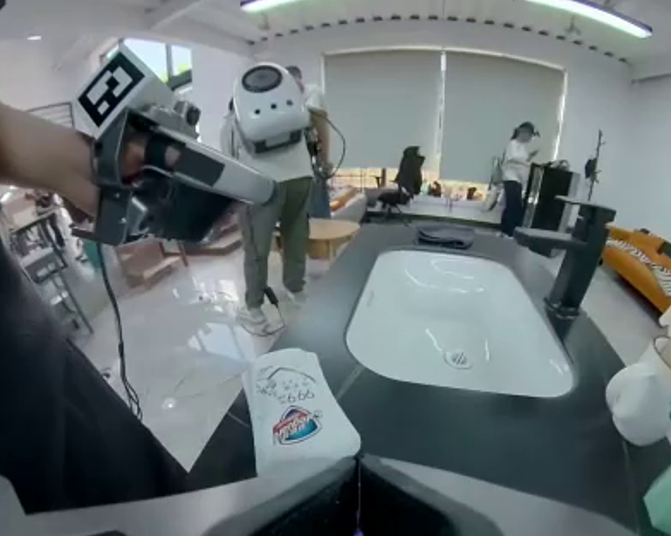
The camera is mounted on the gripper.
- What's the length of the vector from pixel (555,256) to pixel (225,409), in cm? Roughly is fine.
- 373 cm.
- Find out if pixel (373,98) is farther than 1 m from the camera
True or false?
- True.
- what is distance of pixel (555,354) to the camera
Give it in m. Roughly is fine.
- 0.26 m.
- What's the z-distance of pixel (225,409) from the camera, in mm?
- 1035 mm.
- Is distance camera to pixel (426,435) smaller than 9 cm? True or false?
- False.
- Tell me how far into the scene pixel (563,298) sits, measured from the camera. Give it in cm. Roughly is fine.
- 33 cm.
